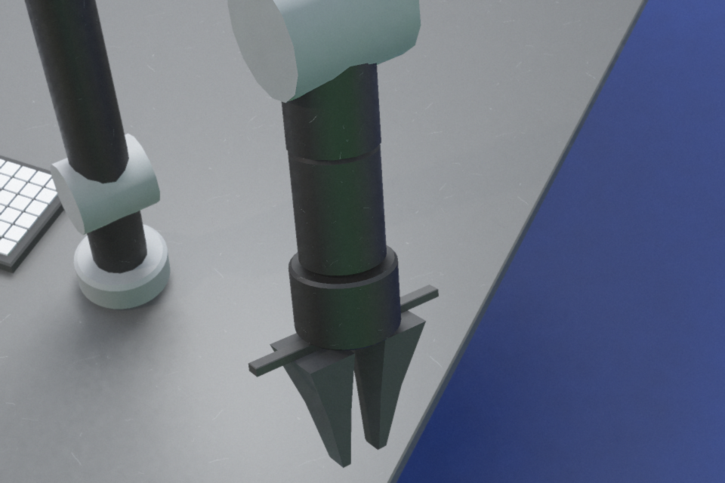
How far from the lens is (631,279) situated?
216.0 centimetres

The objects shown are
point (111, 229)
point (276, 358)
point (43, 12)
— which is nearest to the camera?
point (276, 358)

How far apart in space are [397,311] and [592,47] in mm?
808

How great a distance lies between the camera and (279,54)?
20.47 inches

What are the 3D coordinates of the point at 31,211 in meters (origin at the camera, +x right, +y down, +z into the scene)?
(-0.338, -0.030, 1.084)

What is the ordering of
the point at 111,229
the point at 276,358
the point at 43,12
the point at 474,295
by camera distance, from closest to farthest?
1. the point at 276,358
2. the point at 43,12
3. the point at 111,229
4. the point at 474,295

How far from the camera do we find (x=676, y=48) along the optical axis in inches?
105.16

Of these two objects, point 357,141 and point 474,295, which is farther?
point 474,295

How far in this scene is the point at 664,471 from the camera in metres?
1.868

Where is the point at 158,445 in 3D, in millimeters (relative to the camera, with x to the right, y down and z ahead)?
(-178, 178, 927)

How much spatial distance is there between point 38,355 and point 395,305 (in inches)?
19.76

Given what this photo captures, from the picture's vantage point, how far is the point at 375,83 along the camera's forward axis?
0.553 meters

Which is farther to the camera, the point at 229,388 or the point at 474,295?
the point at 474,295

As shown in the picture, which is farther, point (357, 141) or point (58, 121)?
point (58, 121)

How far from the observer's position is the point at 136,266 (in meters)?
1.014

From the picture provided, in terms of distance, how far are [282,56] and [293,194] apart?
0.293 ft

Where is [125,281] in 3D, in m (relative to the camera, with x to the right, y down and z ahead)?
(-0.224, 0.038, 1.003)

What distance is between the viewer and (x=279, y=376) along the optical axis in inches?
38.55

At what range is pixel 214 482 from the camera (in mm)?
905

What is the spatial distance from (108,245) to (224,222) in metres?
0.156

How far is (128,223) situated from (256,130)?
273mm

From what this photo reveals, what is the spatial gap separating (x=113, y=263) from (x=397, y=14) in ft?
1.804

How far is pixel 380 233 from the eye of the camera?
58.7 centimetres
